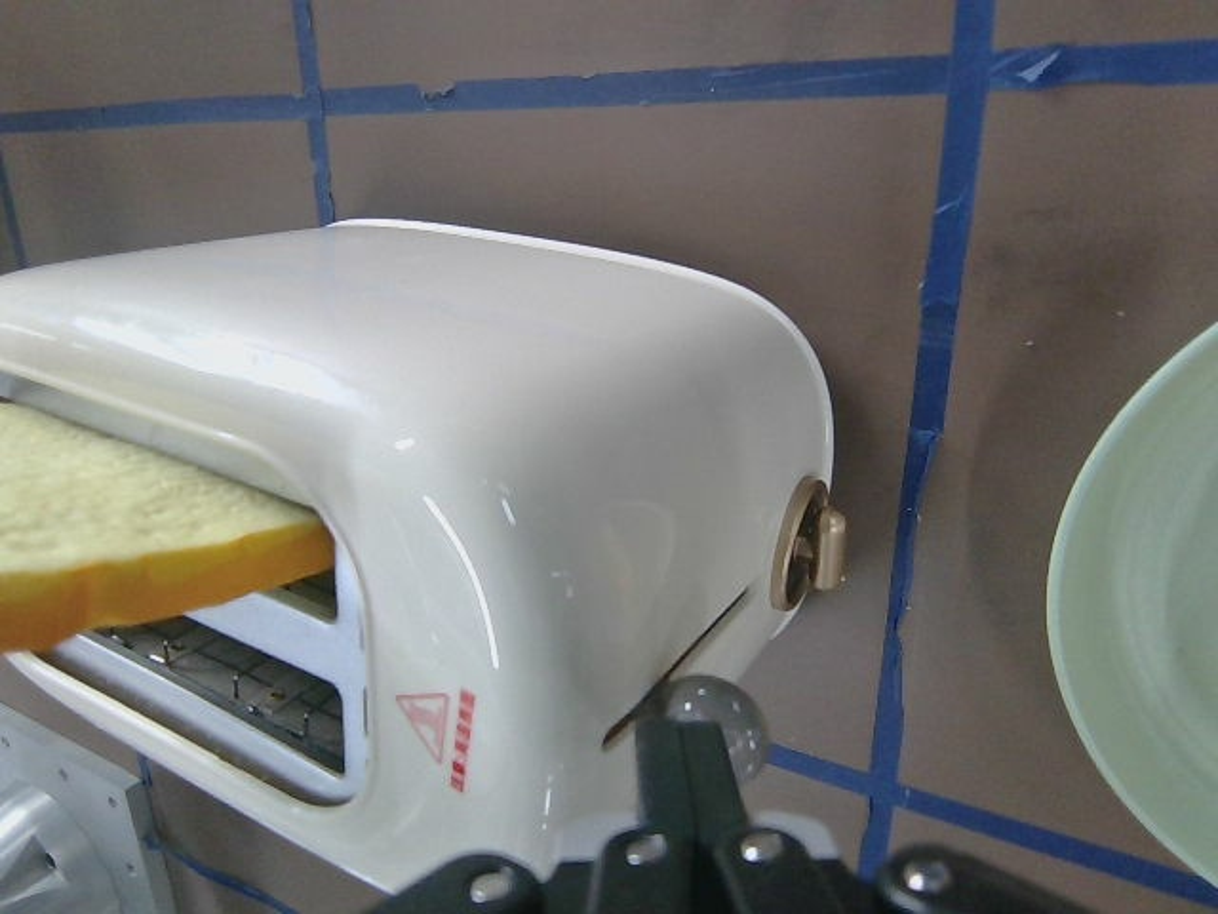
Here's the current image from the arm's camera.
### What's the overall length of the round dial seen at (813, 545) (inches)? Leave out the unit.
1.4

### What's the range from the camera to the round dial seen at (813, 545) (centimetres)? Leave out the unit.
25.0

